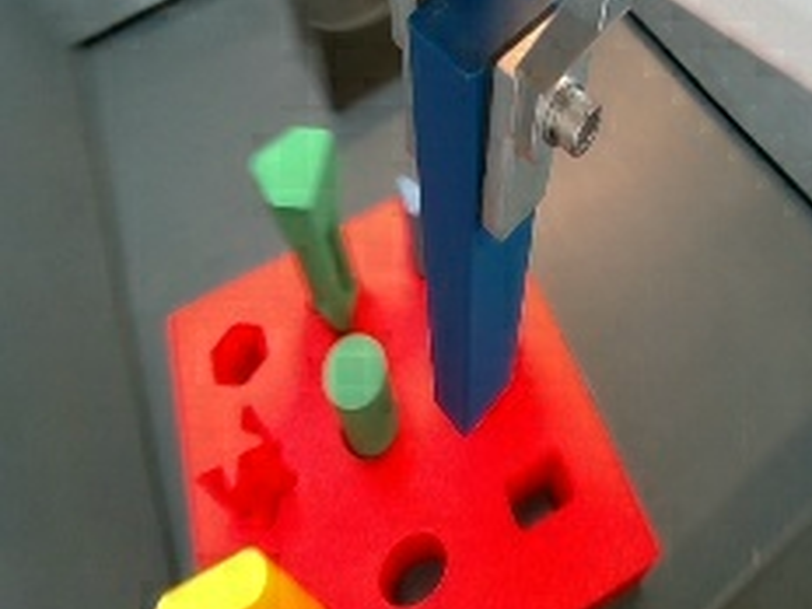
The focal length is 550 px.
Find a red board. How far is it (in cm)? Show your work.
Pixel: (348, 526)
Opposite edges: (199, 562), (574, 374)
Apparent size = sqrt((574 - 199)^2 + (562 - 374)^2) = 419 px
True size ≈ 22.8 cm
Depth = focal length * true size / apparent size = 550 * 22.8 / 419 = 29.9 cm
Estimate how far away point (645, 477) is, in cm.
34.7
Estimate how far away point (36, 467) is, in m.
0.323
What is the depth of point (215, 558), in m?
0.300
